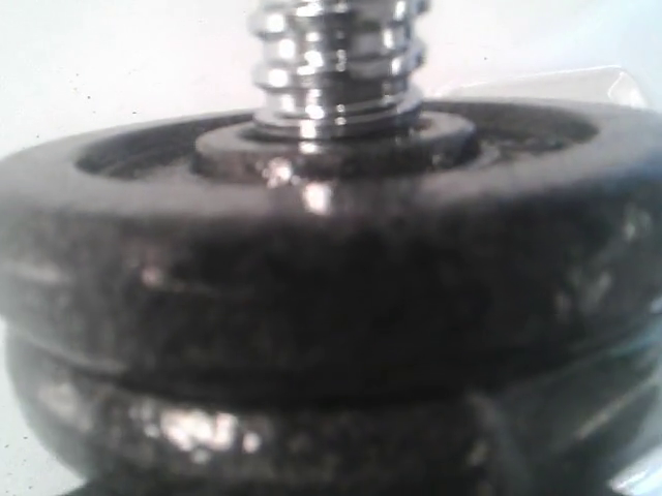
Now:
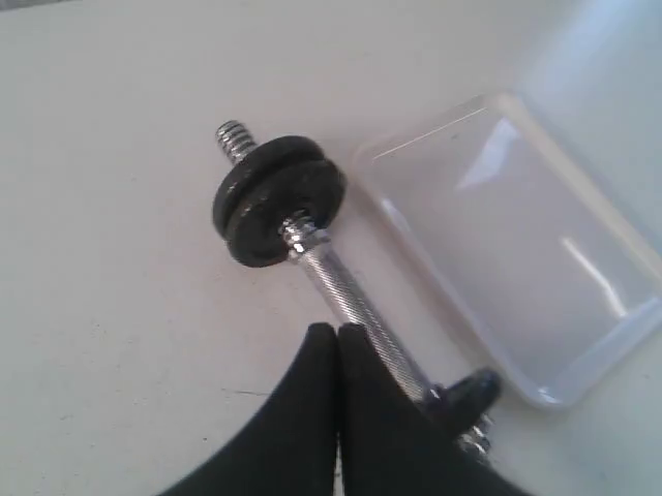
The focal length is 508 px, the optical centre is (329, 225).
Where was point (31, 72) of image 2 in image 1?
out of view
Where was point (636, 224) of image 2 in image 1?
out of view
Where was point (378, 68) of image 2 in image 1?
out of view
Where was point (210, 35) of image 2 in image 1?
out of view
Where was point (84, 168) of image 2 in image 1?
out of view
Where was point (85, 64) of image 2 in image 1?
out of view
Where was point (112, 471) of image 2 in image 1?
out of view
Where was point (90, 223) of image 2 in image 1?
out of view
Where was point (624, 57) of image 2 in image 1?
out of view
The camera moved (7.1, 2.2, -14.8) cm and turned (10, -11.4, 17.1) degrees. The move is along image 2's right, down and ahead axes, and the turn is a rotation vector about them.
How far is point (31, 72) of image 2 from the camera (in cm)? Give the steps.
In image 1: out of view, so can't triangulate
Depth by eye ≈ 42.3 cm
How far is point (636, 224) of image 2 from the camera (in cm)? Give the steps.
In image 1: out of view, so can't triangulate
Depth by eye ≈ 46.7 cm
